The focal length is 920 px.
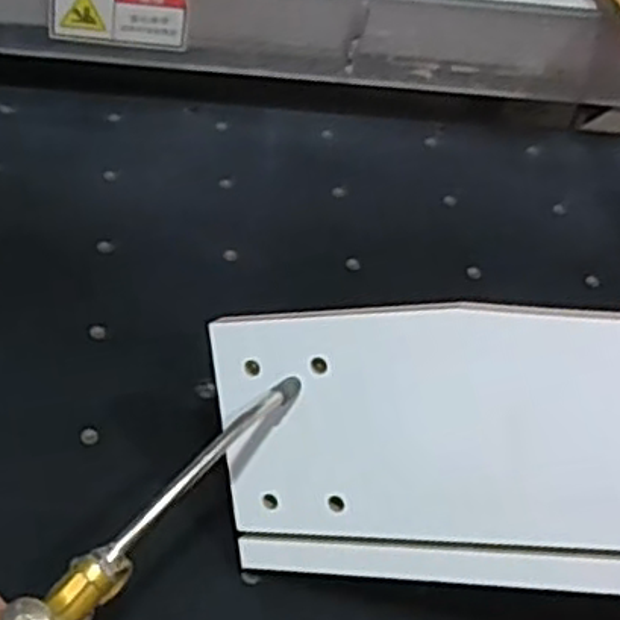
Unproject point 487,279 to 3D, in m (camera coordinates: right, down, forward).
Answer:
(0.117, -0.021, 0.644)

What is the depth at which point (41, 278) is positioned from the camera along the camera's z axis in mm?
562

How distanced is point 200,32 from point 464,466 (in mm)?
400

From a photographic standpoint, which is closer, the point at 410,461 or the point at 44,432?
the point at 410,461

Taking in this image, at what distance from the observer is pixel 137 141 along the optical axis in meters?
0.674

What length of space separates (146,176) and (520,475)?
356 mm

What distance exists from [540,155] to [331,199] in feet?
0.623

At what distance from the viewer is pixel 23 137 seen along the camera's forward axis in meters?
0.654

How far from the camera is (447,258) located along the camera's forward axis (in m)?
0.653

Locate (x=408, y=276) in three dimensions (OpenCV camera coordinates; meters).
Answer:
(0.064, -0.023, 0.631)

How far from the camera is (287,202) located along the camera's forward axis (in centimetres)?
65.6

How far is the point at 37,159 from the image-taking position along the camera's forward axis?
2.095 ft

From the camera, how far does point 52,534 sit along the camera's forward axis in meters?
0.448

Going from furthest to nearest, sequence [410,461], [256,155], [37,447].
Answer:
1. [256,155]
2. [37,447]
3. [410,461]

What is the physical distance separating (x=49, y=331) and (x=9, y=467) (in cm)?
9.6

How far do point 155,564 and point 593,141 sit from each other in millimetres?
516

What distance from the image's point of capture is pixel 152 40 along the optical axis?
0.667m

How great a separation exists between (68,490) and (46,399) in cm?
5.9

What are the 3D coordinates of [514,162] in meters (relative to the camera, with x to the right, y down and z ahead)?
(0.155, -0.114, 0.743)

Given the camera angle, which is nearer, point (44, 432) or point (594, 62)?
point (44, 432)

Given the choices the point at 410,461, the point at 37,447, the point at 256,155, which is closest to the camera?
the point at 410,461

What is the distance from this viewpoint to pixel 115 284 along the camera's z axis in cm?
57.0

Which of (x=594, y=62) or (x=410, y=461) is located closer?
(x=410, y=461)
